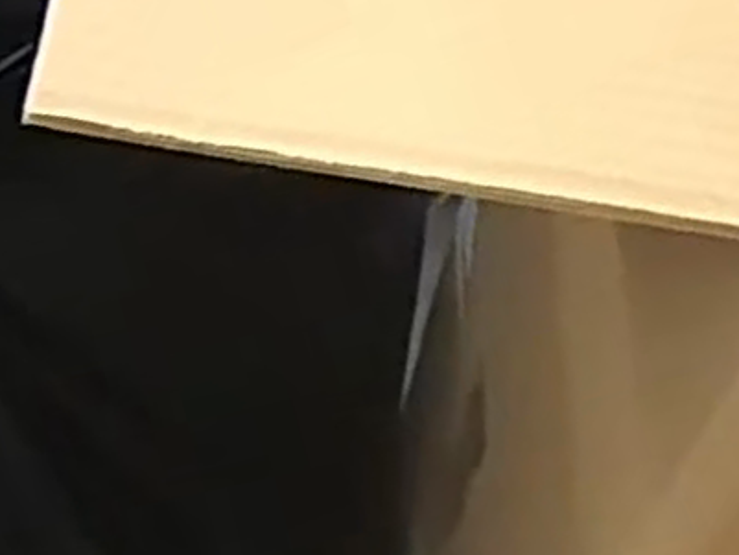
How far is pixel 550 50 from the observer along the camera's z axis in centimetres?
33.3

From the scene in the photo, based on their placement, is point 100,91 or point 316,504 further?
point 316,504

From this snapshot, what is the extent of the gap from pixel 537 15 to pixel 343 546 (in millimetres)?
456

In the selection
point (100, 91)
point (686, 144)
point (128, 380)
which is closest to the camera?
point (100, 91)

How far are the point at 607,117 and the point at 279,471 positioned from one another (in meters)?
0.42

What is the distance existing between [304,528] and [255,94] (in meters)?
0.45

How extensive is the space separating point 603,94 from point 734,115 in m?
0.03

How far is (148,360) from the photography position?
61.7cm

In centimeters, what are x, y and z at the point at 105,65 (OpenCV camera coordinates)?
(-5.8, -4.7, 29.0)

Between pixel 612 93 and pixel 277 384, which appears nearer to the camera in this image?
pixel 612 93

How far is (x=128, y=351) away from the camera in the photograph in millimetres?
604

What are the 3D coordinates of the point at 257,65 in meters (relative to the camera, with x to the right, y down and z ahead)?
(-0.026, -0.049, 0.309)

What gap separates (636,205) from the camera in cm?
29.8

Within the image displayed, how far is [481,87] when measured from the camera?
0.32 metres

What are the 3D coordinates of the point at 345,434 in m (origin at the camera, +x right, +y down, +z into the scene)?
(-0.015, 0.086, 0.756)

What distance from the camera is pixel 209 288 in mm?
657

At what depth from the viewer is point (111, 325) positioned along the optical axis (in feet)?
1.95

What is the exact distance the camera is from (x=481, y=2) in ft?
1.13

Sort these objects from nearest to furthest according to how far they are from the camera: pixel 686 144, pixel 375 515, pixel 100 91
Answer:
pixel 100 91 → pixel 686 144 → pixel 375 515

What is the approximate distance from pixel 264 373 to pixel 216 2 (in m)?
0.39

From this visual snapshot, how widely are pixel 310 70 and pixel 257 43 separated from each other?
0.01 m

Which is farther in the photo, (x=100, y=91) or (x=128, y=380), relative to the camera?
(x=128, y=380)

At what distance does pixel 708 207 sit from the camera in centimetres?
30.4
